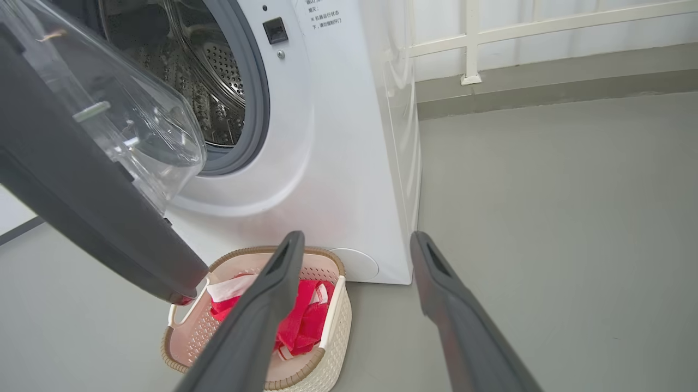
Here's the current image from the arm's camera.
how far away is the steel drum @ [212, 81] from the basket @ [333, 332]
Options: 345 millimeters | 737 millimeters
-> 737 millimeters
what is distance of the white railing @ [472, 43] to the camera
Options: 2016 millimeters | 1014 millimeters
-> 1014 millimeters
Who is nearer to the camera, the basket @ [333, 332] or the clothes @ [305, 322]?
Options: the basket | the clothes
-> the basket
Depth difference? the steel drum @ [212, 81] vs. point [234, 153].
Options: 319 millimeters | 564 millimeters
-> 319 millimeters
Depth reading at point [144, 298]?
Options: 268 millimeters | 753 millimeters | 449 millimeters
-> 753 millimeters
